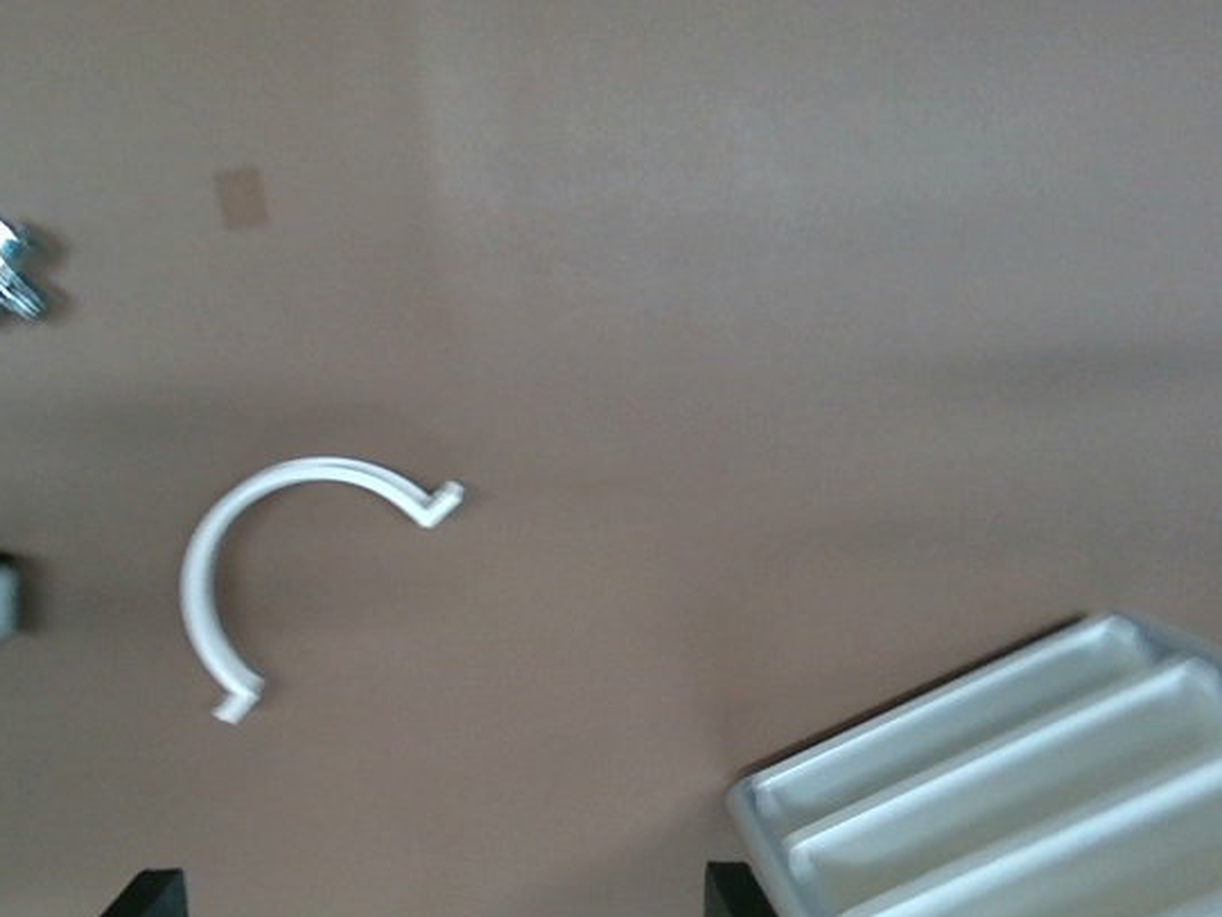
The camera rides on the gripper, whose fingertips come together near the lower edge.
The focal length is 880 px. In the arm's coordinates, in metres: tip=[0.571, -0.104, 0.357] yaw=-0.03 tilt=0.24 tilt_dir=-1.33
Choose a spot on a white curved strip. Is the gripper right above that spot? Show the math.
White curved strip: pixel (421, 507)
Going straight down, the gripper lands at: (445, 460)
Gap right in the image ≈ -0.014 m
Gap up in the image ≈ -0.021 m
Image right, in the arm's axes = (cos(yaw), sin(yaw)) = (cos(-0.03), sin(-0.03)) = (1.000, -0.030)
Image up, in the arm's axes = (-sin(yaw), cos(yaw)) = (0.030, 1.000)
Move = gap right · image right + gap up · image up = -0.014 · (1.000, -0.030) + (-0.021) · (0.030, 1.000) = (-0.015, -0.021) m
New position = tip + move = (0.571, -0.104) + (-0.015, -0.021) = (0.556, -0.125) m
Distance to move = √((-0.015)² + (-0.021)²) = 0.026 m
Lined up (within 0.02 m)? 0.026 ≥ 0.02, so no
